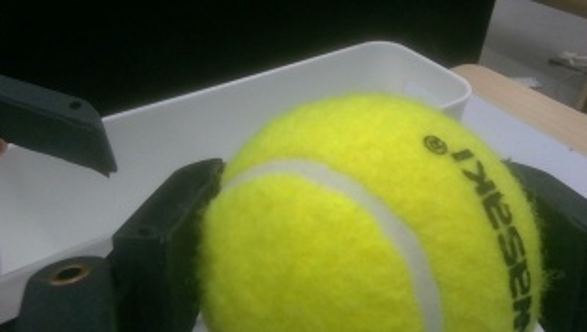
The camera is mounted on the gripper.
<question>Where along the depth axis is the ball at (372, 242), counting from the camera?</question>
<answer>Approx. 0.049 m</answer>
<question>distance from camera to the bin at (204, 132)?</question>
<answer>Approx. 0.271 m</answer>
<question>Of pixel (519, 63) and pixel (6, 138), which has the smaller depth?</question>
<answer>Pixel (6, 138)</answer>
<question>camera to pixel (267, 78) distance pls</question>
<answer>Approx. 0.275 m</answer>
